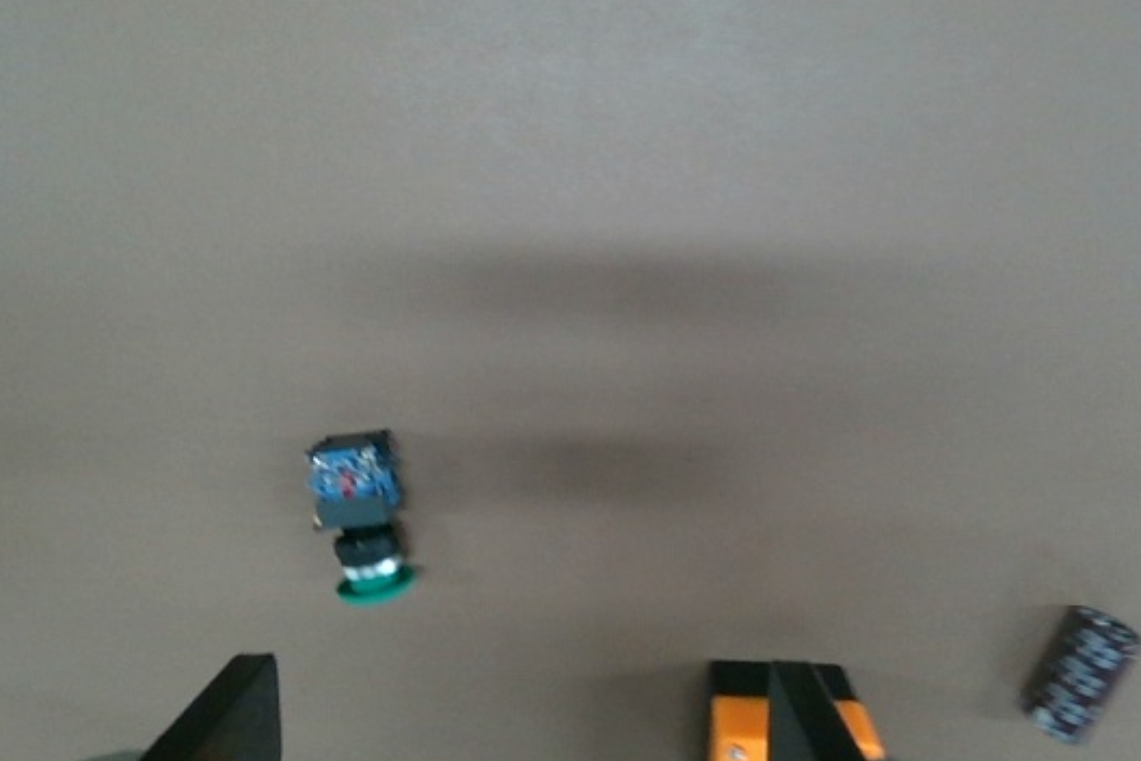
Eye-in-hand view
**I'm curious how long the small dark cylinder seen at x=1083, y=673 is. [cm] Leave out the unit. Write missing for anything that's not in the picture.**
7

